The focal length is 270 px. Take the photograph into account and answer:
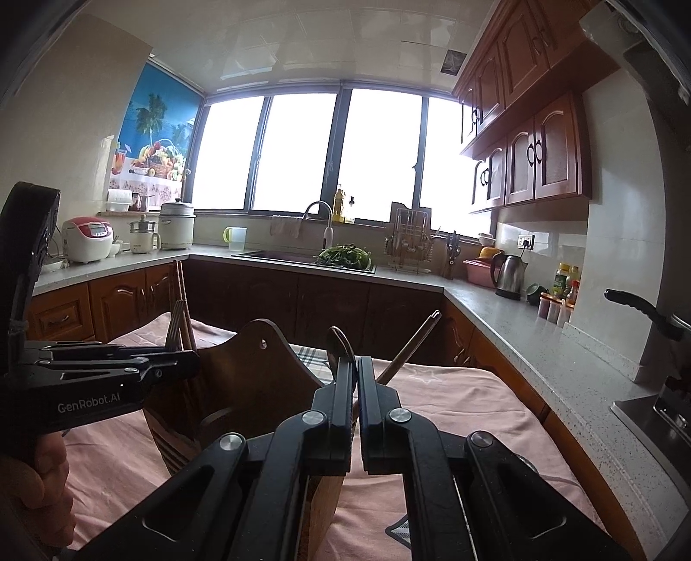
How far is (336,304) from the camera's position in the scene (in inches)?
51.80

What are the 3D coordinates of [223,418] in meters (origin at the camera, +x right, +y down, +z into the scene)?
(-0.086, 0.082, 0.150)

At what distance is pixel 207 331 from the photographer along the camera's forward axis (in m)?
0.54

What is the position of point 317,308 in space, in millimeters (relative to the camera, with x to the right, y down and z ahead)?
(-170, 61, 1333)

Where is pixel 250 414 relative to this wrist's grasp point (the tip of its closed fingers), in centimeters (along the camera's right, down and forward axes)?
(-7.0, 4.5, 3.2)

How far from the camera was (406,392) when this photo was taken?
424 mm

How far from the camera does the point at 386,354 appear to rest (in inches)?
52.79

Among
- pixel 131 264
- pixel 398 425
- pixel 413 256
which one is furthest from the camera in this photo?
pixel 413 256

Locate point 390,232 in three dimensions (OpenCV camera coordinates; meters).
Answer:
(0.240, -0.388, 1.578)

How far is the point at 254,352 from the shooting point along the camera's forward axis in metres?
0.17

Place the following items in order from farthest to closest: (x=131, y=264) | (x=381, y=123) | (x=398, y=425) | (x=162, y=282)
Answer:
(x=381, y=123)
(x=162, y=282)
(x=131, y=264)
(x=398, y=425)

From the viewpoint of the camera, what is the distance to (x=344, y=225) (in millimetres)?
1766

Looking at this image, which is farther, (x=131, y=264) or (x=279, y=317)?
(x=279, y=317)

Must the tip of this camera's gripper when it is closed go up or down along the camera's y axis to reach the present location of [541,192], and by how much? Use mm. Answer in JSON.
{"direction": "up", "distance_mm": 447}

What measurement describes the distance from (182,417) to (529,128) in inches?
56.05

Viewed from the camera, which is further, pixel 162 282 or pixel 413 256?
pixel 413 256

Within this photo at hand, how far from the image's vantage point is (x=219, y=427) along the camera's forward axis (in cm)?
14.6

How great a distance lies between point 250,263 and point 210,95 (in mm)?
2017

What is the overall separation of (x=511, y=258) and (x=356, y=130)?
150.9 centimetres

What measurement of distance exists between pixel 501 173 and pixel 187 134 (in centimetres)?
251.0

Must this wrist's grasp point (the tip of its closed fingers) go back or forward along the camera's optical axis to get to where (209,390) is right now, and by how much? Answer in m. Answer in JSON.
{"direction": "forward", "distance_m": 0.052}

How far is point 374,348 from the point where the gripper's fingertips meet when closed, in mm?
1245

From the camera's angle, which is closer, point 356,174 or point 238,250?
point 238,250

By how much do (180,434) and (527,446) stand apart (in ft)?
1.33

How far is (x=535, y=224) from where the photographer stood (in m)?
1.25

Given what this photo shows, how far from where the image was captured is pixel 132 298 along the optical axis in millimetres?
951

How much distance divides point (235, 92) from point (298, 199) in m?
1.31
